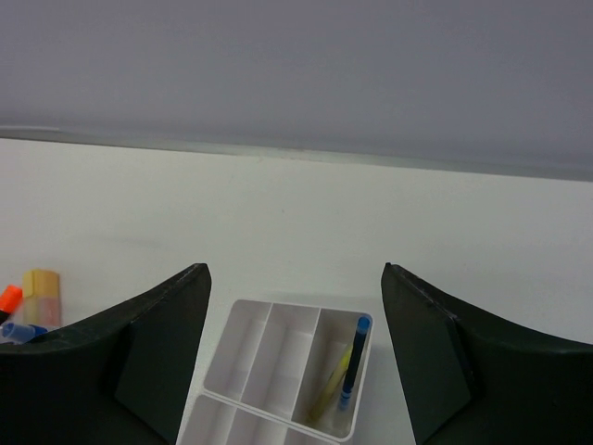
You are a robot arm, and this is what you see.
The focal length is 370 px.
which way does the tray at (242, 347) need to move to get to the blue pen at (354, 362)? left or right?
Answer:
Right
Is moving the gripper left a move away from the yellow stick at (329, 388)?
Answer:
Yes
